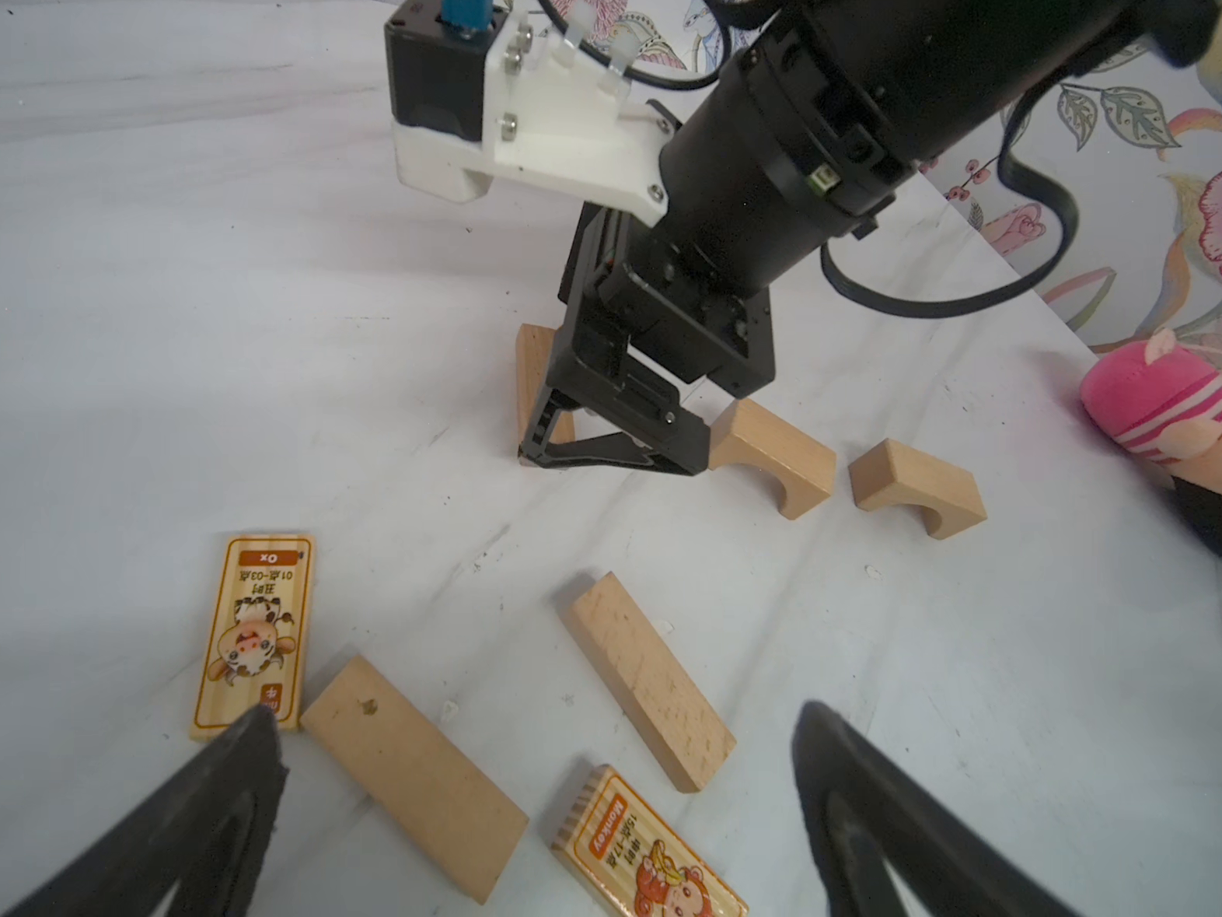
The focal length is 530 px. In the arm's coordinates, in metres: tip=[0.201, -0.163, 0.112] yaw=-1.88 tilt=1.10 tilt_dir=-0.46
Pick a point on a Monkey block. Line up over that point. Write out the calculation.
Monkey block: at (648, 857)
Going straight down, the gripper lands at: (450, 780)
Error right in the picture ≈ 0.066 m
Error up in the picture ≈ -0.020 m
Picture right, in the arm's axes = (cos(yaw), sin(yaw)) = (cos(-1.88), sin(-1.88)) = (-0.304, -0.953)
Picture up, in the arm's axes = (-sin(yaw), cos(yaw)) = (0.953, -0.304)
Move = error right * picture right + error up * picture up = 0.066 * (-0.304, -0.953) + (-0.020) * (0.953, -0.304) = (-0.039, -0.057) m
Goal = tip + move = (0.201, -0.163) + (-0.039, -0.057) = (0.162, -0.220) m
Distance to move = sqrt((-0.039)^2 + (-0.057)^2) = 0.069 m
Already lined up (within 0.02 m)? 0.069 >= 0.02, so no
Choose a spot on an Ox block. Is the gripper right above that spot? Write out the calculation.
Ox block: at (253, 630)
Going straight down, the gripper lands at: (450, 780)
Error right in the picture ≈ -0.068 m
Error up in the picture ≈ 0.038 m
Picture right, in the arm's axes = (cos(yaw), sin(yaw)) = (cos(-1.88), sin(-1.88)) = (-0.304, -0.953)
Picture up, in the arm's axes = (-sin(yaw), cos(yaw)) = (0.953, -0.304)
Move = error right * picture right + error up * picture up = -0.068 * (-0.304, -0.953) + 0.038 * (0.953, -0.304) = (0.057, 0.053) m
Goal = tip + move = (0.201, -0.163) + (0.057, 0.053) = (0.258, -0.110) m
Distance to move = sqrt(0.057^2 + 0.053^2) = 0.078 m
Lined up (within 0.02 m)? 0.078 >= 0.02, so no
